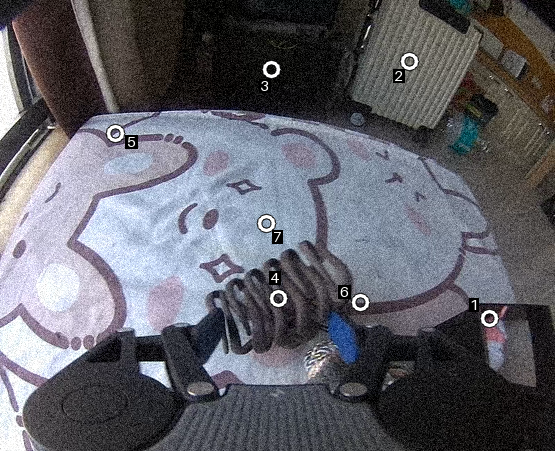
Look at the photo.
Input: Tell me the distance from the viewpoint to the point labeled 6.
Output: 22.1 cm.
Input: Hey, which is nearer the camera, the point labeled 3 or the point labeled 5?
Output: The point labeled 5.
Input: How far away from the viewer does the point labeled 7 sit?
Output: 24.9 cm.
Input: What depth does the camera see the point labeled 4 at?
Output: 14.9 cm.
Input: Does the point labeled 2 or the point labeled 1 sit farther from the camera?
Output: The point labeled 2.
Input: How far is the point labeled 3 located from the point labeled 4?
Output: 64.4 cm.
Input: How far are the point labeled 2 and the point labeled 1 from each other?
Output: 74.6 cm.
